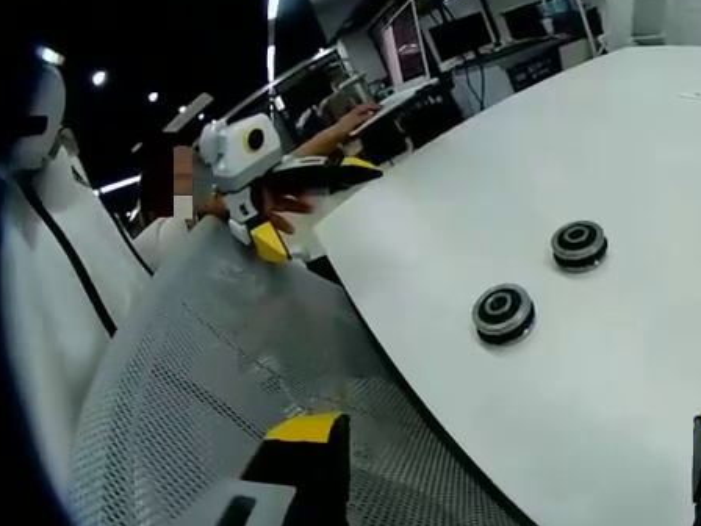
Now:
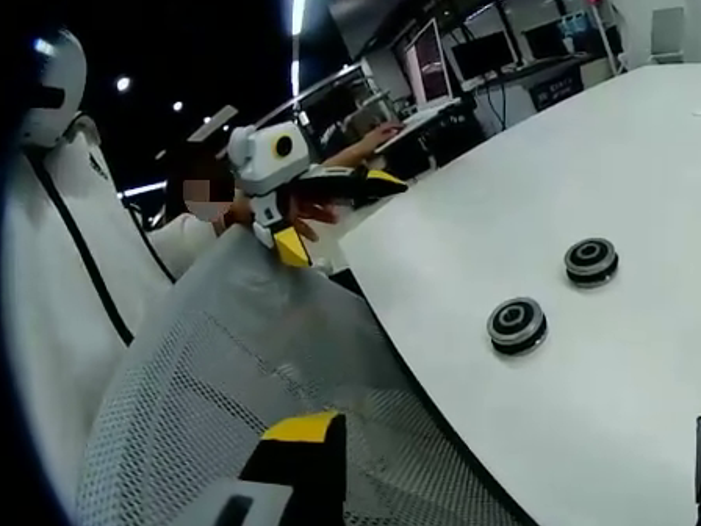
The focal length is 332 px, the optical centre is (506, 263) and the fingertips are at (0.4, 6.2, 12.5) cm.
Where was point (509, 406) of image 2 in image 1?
[498, 398]
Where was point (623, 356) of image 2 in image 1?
[615, 343]
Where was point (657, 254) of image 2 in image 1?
[646, 235]
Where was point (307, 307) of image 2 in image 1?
[284, 298]
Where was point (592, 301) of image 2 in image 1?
[580, 286]
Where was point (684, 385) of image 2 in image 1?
[677, 373]
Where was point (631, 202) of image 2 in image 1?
[617, 183]
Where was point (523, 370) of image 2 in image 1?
[511, 359]
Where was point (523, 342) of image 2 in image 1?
[511, 331]
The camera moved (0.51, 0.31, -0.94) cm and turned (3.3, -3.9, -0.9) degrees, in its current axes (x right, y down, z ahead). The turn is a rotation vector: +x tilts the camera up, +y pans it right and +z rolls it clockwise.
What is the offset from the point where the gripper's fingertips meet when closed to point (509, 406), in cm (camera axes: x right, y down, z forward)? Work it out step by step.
Same point in image 1: (498, 398)
Lens distortion: too large to triangulate
Depth by eye ≈ 20.0 cm
Right of the camera ≈ 0.2 cm
Down from the camera ≈ 9.2 cm
Offset = (right, down, depth) - fingertips = (0.2, 9.2, 20.0) - (0.4, 6.2, 12.5) = (-0.2, 3.0, 7.5) cm
Would closing now pinch that exact spot? no
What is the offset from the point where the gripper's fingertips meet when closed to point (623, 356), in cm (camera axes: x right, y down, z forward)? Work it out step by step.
Same point in image 1: (615, 343)
Lens distortion: too large to triangulate
Depth by eye ≈ 19.6 cm
Right of the camera ≈ 7.4 cm
Down from the camera ≈ 5.9 cm
Offset = (right, down, depth) - fingertips = (7.4, 5.9, 19.6) - (0.4, 6.2, 12.5) = (7.0, -0.3, 7.1) cm
Would closing now pinch that exact spot? no
